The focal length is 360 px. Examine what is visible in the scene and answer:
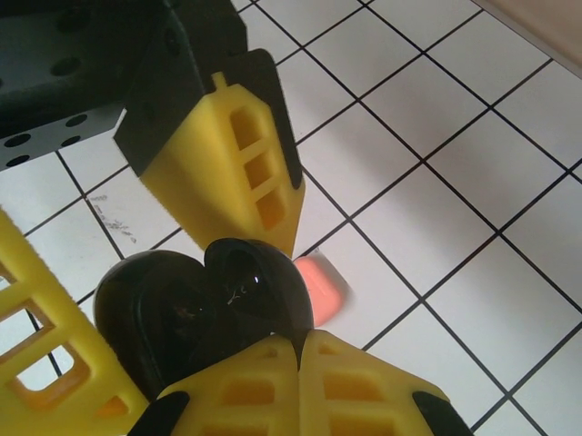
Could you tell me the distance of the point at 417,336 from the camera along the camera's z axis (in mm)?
314

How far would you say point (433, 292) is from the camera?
12.80 inches

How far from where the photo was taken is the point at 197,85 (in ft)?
0.266

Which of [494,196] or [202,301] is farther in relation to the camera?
[494,196]

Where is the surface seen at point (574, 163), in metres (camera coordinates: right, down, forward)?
(0.284, -0.059, 0.355)

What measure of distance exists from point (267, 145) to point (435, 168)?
31.0 centimetres

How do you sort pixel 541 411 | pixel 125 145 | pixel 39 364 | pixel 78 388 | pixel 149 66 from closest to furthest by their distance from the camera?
pixel 78 388 → pixel 149 66 → pixel 125 145 → pixel 541 411 → pixel 39 364

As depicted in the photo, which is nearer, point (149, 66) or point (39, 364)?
point (149, 66)

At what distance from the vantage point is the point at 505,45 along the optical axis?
0.407 metres

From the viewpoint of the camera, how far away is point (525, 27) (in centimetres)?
41.8

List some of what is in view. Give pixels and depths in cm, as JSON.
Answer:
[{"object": "black charging case", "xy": [209, 300], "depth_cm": 8.5}]

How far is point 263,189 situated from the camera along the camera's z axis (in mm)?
98

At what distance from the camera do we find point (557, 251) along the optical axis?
12.94 inches

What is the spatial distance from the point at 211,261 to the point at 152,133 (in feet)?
0.142

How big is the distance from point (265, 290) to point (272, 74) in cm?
5.8

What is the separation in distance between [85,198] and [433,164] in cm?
36.7

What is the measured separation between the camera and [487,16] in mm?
422

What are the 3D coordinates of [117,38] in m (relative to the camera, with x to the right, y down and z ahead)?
(-0.039, -0.041, 0.080)
